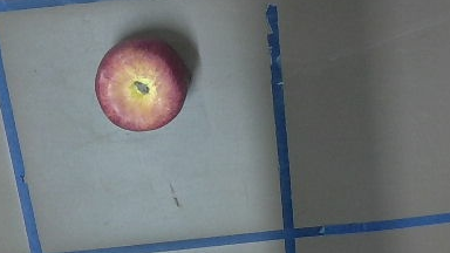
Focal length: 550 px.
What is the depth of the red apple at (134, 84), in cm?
43.2
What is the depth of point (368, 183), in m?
0.525
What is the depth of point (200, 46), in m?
0.482
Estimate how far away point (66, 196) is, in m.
0.523
